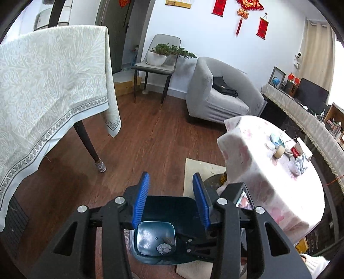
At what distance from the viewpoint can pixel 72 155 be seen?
705 millimetres

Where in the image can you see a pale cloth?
(49, 90)

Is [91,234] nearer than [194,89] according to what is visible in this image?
Yes

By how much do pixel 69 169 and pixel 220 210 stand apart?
0.87 meters

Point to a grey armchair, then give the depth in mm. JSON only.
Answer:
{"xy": [217, 94], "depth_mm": 1082}

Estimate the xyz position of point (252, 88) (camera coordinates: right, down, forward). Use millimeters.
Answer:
(847, -561, 1111)

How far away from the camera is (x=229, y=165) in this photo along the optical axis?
0.35 m

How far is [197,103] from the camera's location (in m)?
1.12

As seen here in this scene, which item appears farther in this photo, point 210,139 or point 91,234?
point 210,139

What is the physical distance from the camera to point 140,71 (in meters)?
1.58

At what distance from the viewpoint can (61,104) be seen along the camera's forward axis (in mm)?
235

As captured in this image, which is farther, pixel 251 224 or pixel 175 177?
pixel 175 177

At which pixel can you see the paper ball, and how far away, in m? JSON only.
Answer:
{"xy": [164, 248], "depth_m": 0.438}

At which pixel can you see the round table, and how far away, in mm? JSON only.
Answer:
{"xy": [268, 184], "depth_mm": 203}

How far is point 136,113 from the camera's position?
1224 mm

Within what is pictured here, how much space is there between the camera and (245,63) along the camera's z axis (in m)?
1.28

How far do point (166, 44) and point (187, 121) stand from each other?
96.1 cm

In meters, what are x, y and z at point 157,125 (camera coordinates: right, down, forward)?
(-0.114, -0.145, 1.152)

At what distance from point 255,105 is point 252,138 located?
1.05m

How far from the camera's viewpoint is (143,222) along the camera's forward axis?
52.9cm

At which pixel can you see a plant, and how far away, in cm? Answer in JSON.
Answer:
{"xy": [159, 57], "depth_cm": 113.4}

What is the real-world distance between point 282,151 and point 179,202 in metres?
0.36
